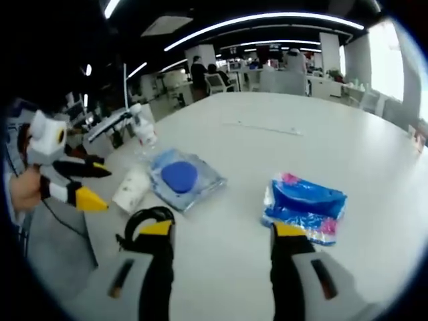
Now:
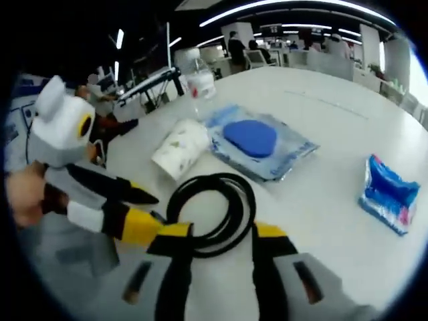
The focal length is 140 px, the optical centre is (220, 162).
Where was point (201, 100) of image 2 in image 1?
[146, 146]
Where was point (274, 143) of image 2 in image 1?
[194, 180]
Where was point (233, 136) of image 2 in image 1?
[166, 177]
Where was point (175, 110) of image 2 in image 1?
[130, 151]
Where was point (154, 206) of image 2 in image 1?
[118, 231]
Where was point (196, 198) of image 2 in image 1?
[142, 224]
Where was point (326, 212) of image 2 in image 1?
[226, 230]
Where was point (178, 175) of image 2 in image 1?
[130, 209]
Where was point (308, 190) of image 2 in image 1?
[213, 215]
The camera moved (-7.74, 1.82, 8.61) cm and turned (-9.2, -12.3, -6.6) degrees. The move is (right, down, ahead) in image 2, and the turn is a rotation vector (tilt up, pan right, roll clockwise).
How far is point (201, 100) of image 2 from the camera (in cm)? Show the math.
Same point in image 1: (146, 146)
Lens distortion: too large to triangulate
Depth by eye ≈ 28.5 cm
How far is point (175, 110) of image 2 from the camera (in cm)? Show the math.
Same point in image 1: (130, 151)
Lens distortion: too large to triangulate
Depth by eye ≈ 47.0 cm
